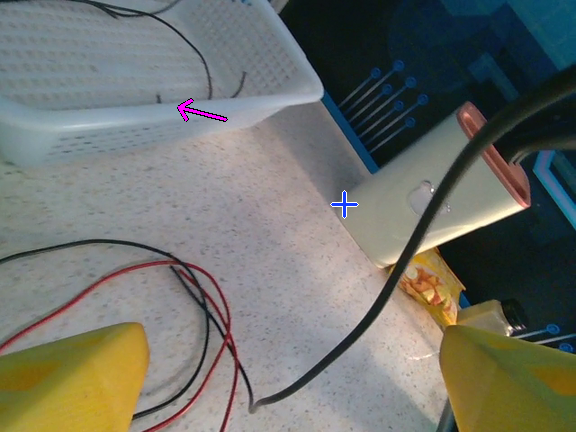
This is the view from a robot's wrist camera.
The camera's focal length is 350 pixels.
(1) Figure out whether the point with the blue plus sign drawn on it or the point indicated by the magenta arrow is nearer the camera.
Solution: the point indicated by the magenta arrow
